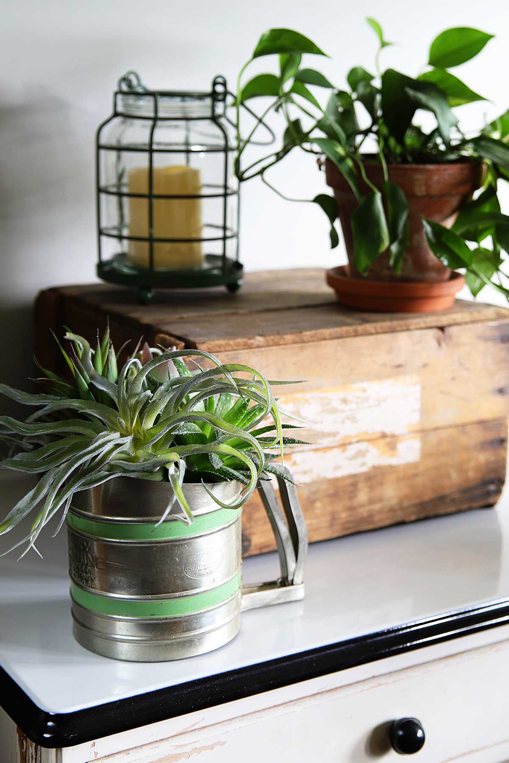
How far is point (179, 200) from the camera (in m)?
1.691
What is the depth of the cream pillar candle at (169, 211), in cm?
166.3
